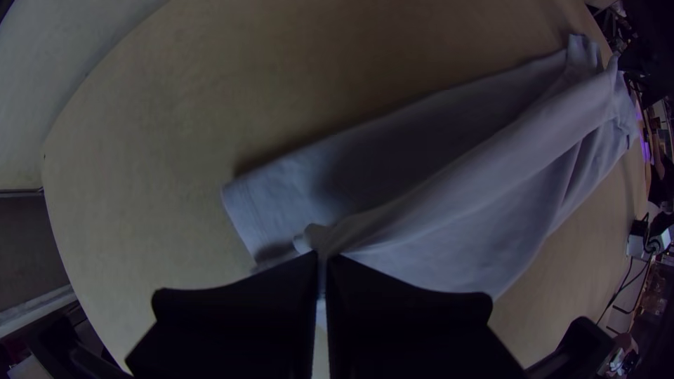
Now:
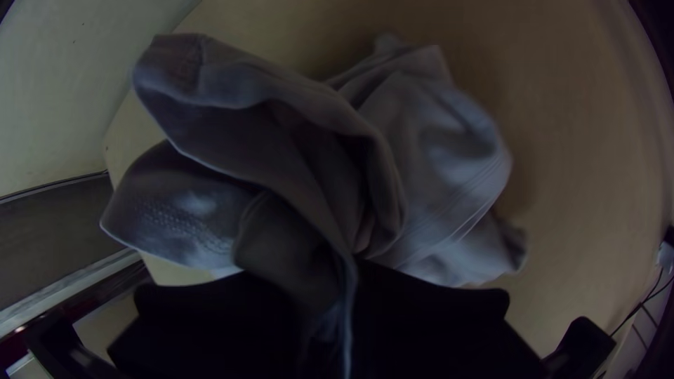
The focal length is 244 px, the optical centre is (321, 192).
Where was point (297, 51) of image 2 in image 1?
[318, 48]
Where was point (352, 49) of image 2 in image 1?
[384, 56]
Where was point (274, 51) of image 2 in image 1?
[289, 44]
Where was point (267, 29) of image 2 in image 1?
[280, 19]
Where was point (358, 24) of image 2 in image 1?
[389, 32]
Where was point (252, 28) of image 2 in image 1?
[259, 16]
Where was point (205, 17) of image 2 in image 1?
out of view
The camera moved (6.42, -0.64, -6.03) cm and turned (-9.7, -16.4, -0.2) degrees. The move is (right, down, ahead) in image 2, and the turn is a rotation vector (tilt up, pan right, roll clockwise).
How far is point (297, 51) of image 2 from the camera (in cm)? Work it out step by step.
In image 1: (318, 48)
Lens distortion: too large to triangulate
Depth ≈ 19.7 cm
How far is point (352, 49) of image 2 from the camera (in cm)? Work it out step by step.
In image 1: (384, 56)
Lens distortion: too large to triangulate
Depth ≈ 18.4 cm
